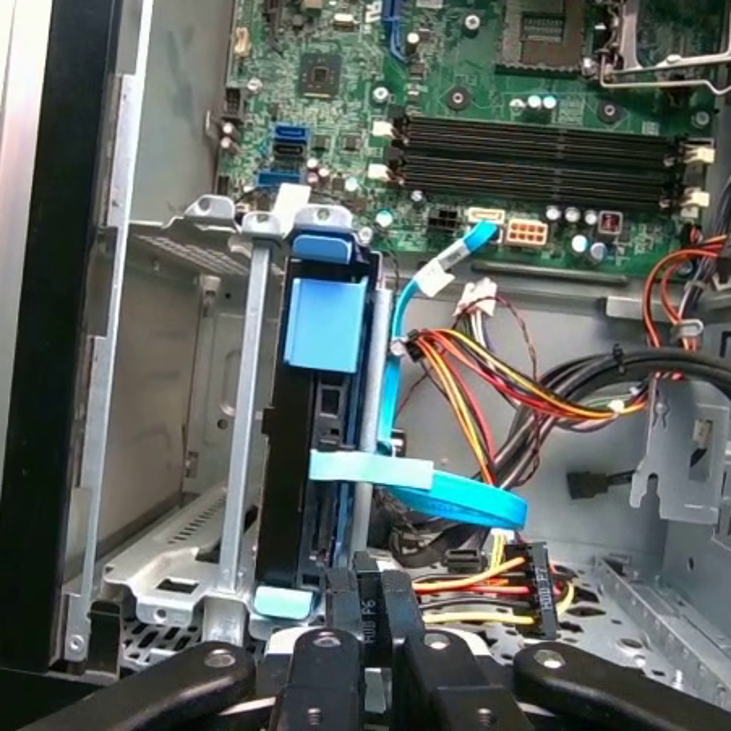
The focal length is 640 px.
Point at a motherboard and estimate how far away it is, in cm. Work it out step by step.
Position in the image: (418, 86)
Endpoints: (222, 115), (713, 115)
Apparent size = 713 - 222 = 491 px
Real size: about 24.1 cm
Distance from the camera = focal length * real size / apparent size = 640 * 24.1 / 491 = 31.4 cm
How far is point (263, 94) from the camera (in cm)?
33.0
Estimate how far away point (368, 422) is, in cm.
19.5
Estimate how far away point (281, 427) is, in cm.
19.3
